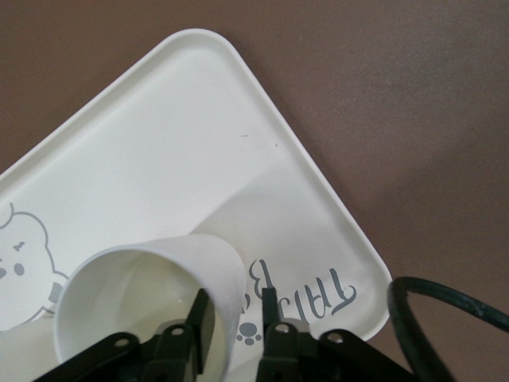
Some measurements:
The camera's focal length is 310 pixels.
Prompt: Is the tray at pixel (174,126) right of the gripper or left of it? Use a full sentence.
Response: Relative to my fingers, the tray at pixel (174,126) is on my left.

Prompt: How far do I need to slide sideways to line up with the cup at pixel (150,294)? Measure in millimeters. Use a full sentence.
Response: Taken left-right from the claw, the cup at pixel (150,294) is located 53 mm left.

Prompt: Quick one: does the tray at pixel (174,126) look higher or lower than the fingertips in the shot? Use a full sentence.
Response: In the shot, the tray at pixel (174,126) appears higher than the fingertips.

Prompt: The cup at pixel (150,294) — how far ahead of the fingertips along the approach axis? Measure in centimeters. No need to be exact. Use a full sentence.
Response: In the pointing direction, the distance still to close between the jaws and the cup at pixel (150,294) is 2 cm.

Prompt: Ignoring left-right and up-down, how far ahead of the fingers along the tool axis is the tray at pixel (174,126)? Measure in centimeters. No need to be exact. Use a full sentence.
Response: Along the gripper's pointing direction, the tray at pixel (174,126) lies ahead of the fingertips by 5 cm.

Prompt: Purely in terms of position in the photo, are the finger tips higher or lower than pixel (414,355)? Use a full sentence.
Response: In the photo, the finger tips appear higher than pixel (414,355).

